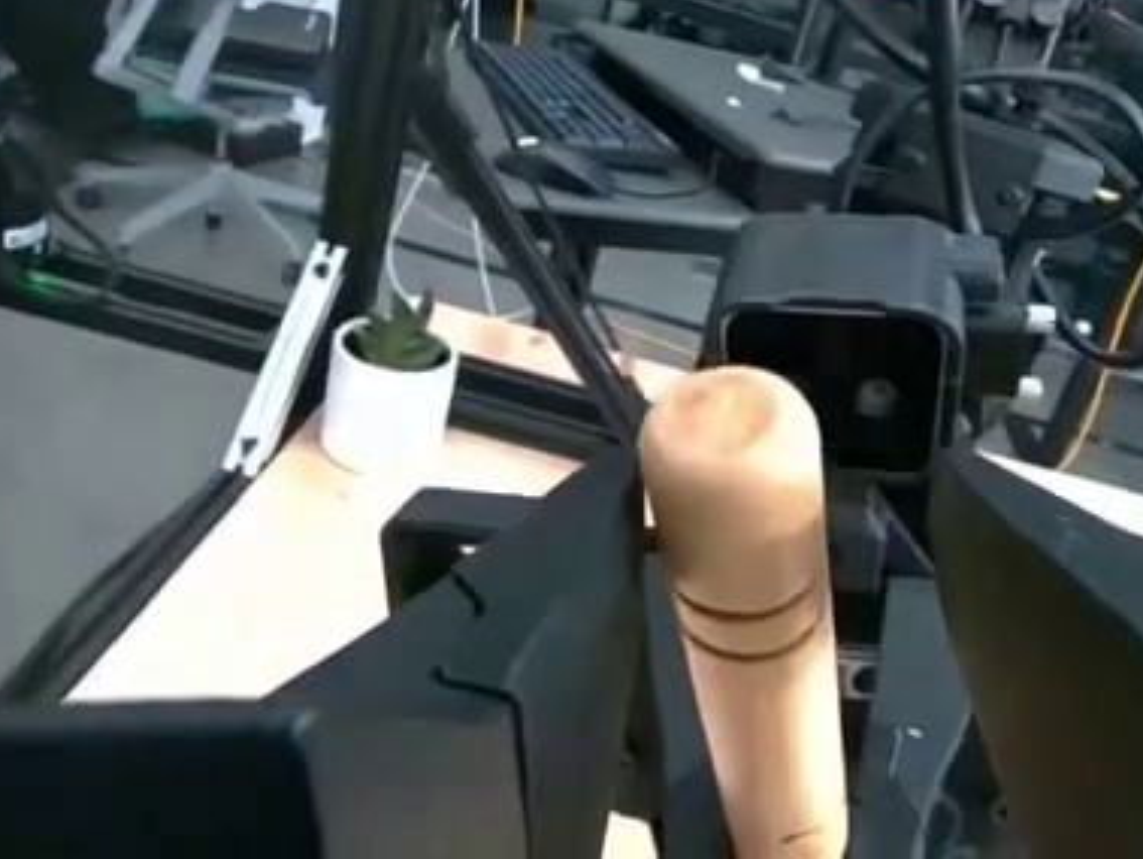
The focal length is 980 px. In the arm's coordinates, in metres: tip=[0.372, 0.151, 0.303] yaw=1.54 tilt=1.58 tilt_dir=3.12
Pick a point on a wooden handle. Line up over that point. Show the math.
Wooden handle: at (730, 440)
Spot straight below the gripper: (736, 701)
Offset right in the image ≈ -0.011 m
Offset up in the image ≈ -0.010 m, ignoring height (the point only appears above the landing spot because of the viewpoint)
Image right, in the arm's axes = (cos(yaw), sin(yaw)) = (cos(1.54), sin(1.54)) = (0.031, 1.000)
Image up, in the arm's axes = (-sin(yaw), cos(yaw)) = (-1.000, 0.031)
Move = offset right · image right + offset up · image up = -0.011 · (0.031, 1.000) + (-0.010) · (-1.000, 0.031) = (0.010, -0.011) m
Target = tip + move = (0.372, 0.151) + (0.010, -0.011) = (0.382, 0.140) m
Distance to move = √(0.010² + (-0.011)²) = 0.015 m
Lined up before the move (within 0.02 m)? 0.015 < 0.02, so yes
